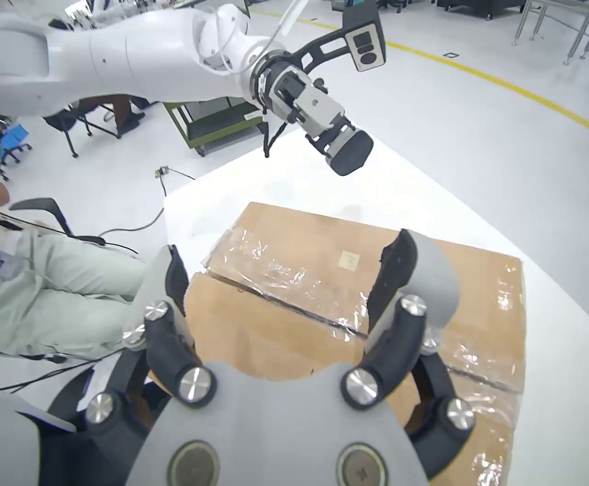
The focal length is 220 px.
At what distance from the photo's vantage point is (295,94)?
22.2 centimetres

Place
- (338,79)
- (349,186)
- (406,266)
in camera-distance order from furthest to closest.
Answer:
(338,79), (349,186), (406,266)

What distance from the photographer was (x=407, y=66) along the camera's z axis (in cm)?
196.4

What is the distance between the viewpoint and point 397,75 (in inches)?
74.90

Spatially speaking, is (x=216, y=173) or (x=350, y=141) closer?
(x=350, y=141)

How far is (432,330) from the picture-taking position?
0.244 feet

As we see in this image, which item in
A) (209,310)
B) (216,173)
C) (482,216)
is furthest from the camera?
(482,216)

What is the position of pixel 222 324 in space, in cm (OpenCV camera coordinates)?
(-6.5, 9.4, 23.0)

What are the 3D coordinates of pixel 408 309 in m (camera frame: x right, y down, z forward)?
(0.040, 0.024, 0.069)

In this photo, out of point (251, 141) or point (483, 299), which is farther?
point (251, 141)

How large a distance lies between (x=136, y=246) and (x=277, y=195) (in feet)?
4.008

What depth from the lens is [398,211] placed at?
1.469 feet

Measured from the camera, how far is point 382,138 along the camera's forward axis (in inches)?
59.43

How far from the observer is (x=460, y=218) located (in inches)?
15.93

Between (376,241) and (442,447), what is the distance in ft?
0.663

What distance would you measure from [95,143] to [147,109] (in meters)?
0.669

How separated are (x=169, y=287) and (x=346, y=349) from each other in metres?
0.163

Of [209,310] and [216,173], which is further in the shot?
[216,173]

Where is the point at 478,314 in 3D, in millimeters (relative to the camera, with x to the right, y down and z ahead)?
(167, 68, 174)

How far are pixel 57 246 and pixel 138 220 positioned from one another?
0.880m

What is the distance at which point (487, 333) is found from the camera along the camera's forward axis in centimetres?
16.6

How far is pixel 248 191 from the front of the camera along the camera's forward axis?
562 mm

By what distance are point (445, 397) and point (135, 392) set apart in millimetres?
96
